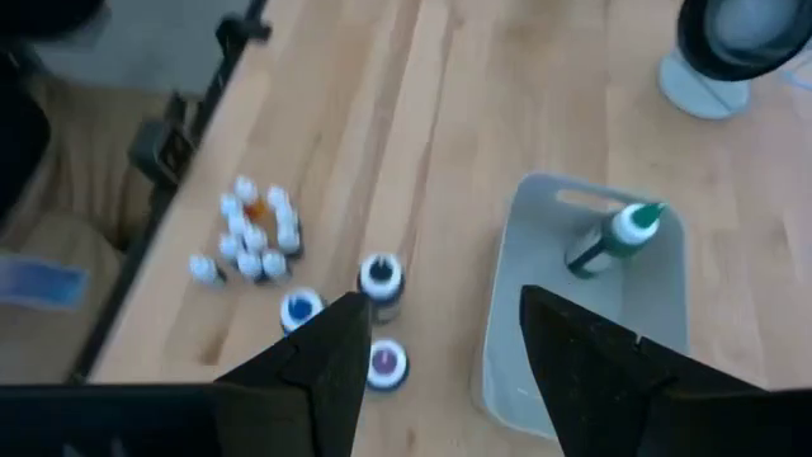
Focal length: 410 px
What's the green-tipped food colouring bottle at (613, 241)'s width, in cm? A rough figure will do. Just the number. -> 3
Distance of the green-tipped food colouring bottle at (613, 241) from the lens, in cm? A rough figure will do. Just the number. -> 31
